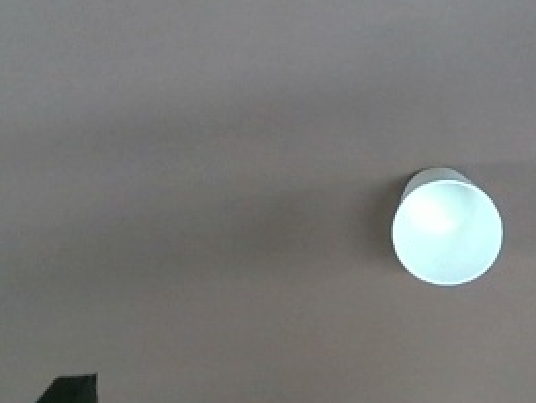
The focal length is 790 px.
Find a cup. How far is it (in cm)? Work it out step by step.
Pixel: (447, 232)
Edges: (405, 191), (485, 270)
Span in the image = sqrt((485 - 405)^2 + (270 - 191)^2) = 112 px
True span ≈ 7.9 cm
Depth = focal length * true span / span in the image = 790 * 7.9 / 112 = 55.7 cm
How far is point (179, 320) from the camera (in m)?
0.644
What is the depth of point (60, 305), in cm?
64.2
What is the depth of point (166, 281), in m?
0.639
